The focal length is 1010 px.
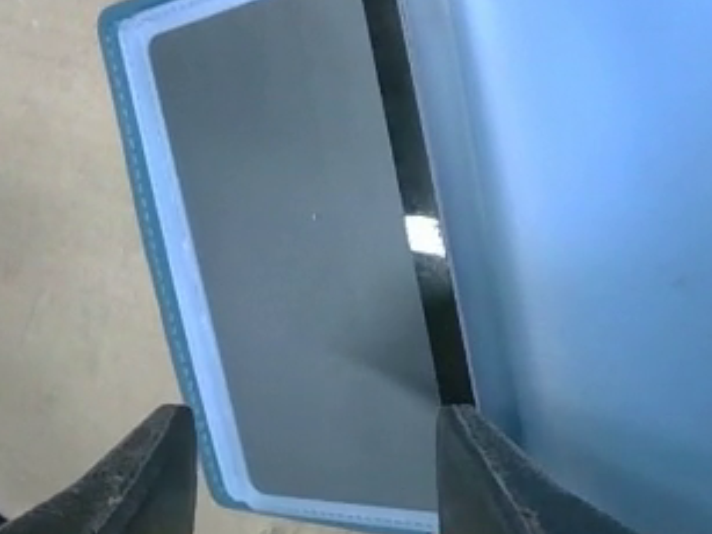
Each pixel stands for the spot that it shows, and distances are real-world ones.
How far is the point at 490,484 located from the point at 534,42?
5.3 cm

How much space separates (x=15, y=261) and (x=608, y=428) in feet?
0.53

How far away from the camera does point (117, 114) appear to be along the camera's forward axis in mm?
188

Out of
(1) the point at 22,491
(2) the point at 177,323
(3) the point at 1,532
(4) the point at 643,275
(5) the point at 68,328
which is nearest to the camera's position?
(3) the point at 1,532

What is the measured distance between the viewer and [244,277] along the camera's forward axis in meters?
0.18

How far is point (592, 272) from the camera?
0.12 metres

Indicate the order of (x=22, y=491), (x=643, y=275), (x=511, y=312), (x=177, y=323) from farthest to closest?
(x=22, y=491) → (x=177, y=323) → (x=511, y=312) → (x=643, y=275)

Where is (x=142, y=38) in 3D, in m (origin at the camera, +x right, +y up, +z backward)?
(-0.037, 0.040, -0.177)

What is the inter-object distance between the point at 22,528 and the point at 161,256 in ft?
0.33

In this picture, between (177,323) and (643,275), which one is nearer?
(643,275)

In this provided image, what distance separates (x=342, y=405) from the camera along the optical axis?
170 mm

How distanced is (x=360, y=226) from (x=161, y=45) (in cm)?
5.0

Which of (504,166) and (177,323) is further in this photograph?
(177,323)

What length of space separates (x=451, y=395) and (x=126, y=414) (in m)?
0.10

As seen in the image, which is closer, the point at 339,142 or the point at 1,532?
the point at 1,532

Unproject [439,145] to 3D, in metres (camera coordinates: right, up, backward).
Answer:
(0.012, 0.017, -0.145)

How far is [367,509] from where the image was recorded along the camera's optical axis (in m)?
0.17

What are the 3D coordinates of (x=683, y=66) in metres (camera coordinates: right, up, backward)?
(0.033, 0.020, -0.104)

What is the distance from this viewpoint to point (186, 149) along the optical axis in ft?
0.58

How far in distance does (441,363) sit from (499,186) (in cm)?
3.1

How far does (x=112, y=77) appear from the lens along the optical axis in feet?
0.61

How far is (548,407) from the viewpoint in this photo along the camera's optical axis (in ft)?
0.45

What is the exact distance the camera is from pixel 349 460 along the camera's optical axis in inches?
6.80
